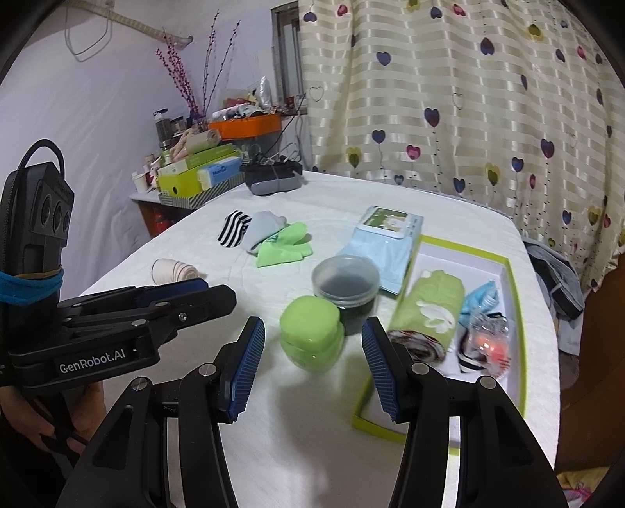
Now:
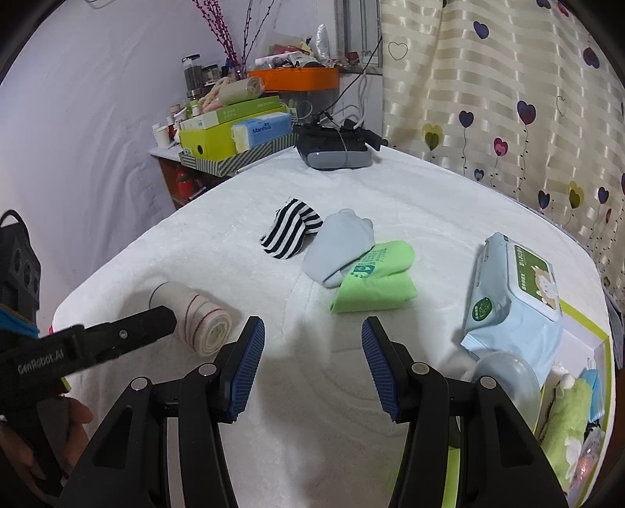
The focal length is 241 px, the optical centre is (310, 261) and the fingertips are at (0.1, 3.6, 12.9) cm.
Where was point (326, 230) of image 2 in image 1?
[252, 223]
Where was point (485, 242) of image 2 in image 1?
[368, 216]
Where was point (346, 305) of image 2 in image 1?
[263, 261]
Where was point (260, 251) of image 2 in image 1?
[218, 245]
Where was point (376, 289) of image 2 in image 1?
[281, 249]
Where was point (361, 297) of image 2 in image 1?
[271, 254]
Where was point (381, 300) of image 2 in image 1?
[286, 255]
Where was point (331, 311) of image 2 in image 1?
[256, 266]
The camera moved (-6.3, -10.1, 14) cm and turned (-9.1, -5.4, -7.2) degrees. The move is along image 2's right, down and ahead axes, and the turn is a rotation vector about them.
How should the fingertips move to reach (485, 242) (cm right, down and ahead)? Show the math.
Same point in image 1: (368, 216)
Lens distortion: too large to triangulate
Depth: about 23.5 cm
Right of the camera: about 21.2 cm
Down from the camera: about -2.4 cm
Offset = (right, down, depth) - fingertips = (21.2, -2.4, 23.5) - (0.1, 3.6, 12.9) = (21.1, -6.0, 10.6) cm
Is that point where the fingertips would close? no
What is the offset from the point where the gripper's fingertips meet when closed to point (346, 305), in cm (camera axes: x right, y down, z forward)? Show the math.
Same point in image 1: (263, 261)
Lens distortion: small
With the camera's turn undone = (263, 261) rotated by (9.1, 5.4, 7.2) degrees = (288, 218)
Disparity in y = 218 - 305 = -87 px
Pixels from centre = 218 - 261 = -43 px
Depth = (focal length * move down - pixels from centre * move ahead) / disparity = (241 * (-10.1) - (-43) * 14) / (-87) = (-2434.1 - (-602)) / (-87) = -1832.1 / (-87) = 21.1 cm
Right of the camera = (x - centre x) * depth / focal length = (346 - 310) * 21.1 / 241 = 3.2 cm
Down from the camera = (y - centre y) * depth / focal length = (305 - 261) * 21.1 / 241 = 3.9 cm
Offset = (right, down, depth) - fingertips = (3.2, 3.9, 21.1) - (0.1, 3.6, 12.9) = (3.1, 0.3, 8.2) cm
Is that point where the fingertips would close? no
